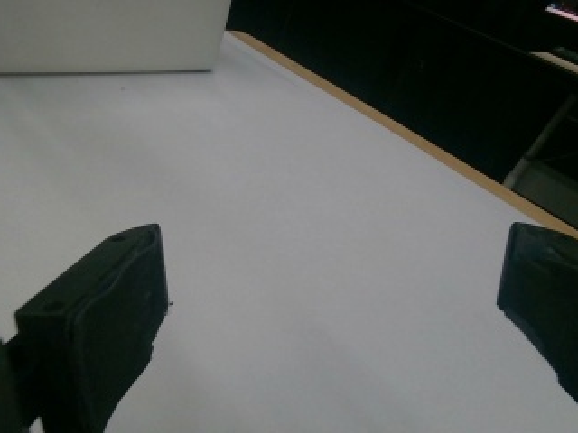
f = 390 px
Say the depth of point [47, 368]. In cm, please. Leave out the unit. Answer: 6
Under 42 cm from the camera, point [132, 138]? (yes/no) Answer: Yes.
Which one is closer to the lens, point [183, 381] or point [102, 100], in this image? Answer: point [183, 381]
